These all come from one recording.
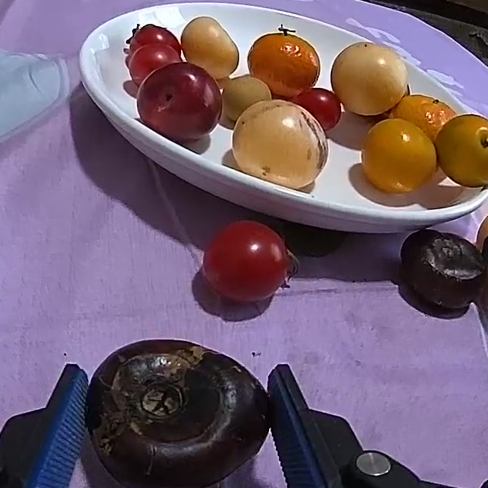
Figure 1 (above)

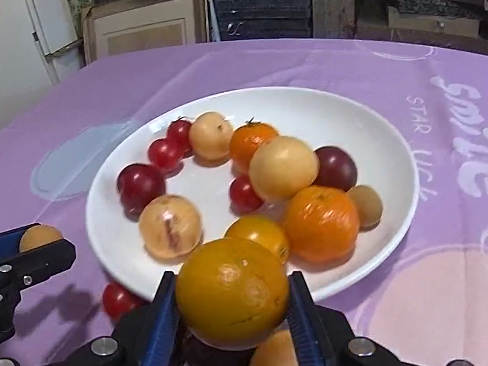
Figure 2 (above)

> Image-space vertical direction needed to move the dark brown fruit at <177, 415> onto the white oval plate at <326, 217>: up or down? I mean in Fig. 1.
up
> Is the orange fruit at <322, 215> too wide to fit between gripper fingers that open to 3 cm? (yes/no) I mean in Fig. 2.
yes
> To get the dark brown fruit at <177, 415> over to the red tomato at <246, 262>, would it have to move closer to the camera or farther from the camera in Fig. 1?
farther
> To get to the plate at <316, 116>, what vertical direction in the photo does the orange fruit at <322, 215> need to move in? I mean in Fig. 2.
up
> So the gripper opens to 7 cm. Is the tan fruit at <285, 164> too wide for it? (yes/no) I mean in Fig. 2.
no
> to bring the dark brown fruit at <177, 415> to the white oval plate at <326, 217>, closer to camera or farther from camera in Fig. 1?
farther
